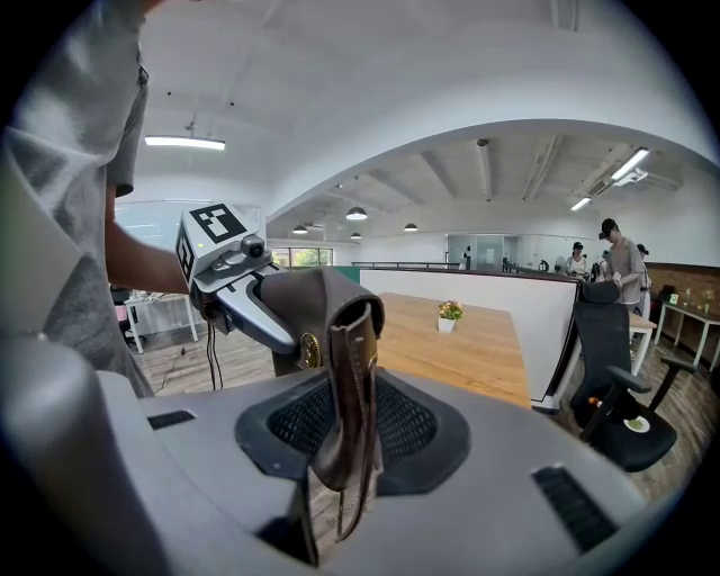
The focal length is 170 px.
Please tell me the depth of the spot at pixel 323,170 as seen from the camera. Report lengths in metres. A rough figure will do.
2.1 m

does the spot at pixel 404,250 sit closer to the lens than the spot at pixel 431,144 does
no

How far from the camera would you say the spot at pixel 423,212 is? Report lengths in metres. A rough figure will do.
6.3 m

